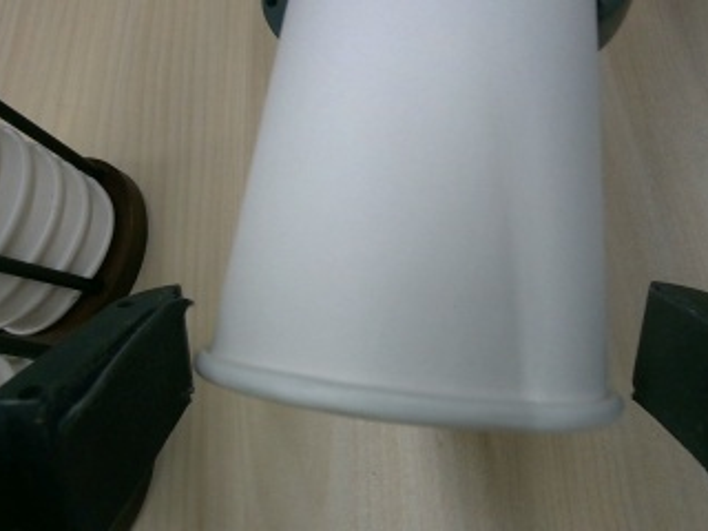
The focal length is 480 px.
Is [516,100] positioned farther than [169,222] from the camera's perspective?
No

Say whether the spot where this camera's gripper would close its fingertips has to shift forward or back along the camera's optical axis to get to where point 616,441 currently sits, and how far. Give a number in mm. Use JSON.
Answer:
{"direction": "forward", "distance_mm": 30}

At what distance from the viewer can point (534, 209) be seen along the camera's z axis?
0.194 ft

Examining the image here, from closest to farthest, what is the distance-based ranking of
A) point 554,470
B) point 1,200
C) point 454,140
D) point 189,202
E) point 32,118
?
point 454,140, point 554,470, point 1,200, point 189,202, point 32,118

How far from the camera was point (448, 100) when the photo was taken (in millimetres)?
62

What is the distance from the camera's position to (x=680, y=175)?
0.522 ft

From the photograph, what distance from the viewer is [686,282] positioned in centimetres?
14.8

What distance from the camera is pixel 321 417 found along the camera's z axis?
0.598ft

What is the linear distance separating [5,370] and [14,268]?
42mm

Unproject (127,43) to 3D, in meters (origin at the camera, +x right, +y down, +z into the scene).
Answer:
(-0.139, -0.136, 0.298)

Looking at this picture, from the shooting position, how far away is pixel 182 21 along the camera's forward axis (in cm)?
28.5

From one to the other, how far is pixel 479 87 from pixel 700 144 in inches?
5.62

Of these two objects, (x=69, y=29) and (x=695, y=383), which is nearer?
(x=695, y=383)

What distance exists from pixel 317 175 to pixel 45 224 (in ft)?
0.620

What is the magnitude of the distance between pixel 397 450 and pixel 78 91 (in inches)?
11.29

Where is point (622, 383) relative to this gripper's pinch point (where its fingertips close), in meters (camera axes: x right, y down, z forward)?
(0.071, 0.030, 0.035)

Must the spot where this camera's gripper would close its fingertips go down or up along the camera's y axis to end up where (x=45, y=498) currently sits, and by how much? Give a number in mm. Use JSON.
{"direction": "down", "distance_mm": 17}

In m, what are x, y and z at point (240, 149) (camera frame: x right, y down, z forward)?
(-0.056, -0.057, 0.238)

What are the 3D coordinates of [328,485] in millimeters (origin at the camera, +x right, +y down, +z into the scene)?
(-9, 80, 174)

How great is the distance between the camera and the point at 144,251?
242 mm

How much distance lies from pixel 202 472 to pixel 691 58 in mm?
244

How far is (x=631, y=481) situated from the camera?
5.45 inches

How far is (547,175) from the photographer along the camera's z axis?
61mm

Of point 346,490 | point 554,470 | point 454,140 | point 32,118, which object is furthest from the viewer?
point 32,118

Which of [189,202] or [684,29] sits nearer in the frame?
[684,29]

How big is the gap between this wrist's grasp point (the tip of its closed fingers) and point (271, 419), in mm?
104
